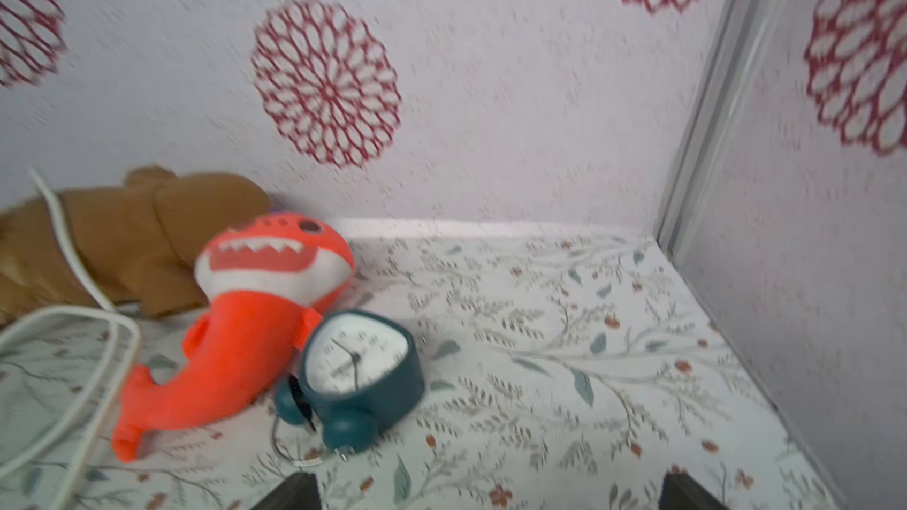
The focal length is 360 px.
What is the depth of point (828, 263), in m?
0.32
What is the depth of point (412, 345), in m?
0.28
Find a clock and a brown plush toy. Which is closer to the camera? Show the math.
Clock: at (357, 383), depth ≈ 26.5 cm
Brown plush toy: at (143, 227), depth ≈ 34.9 cm
Compare the depths: 26.5 < 34.9
Closer: clock
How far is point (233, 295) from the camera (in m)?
0.30
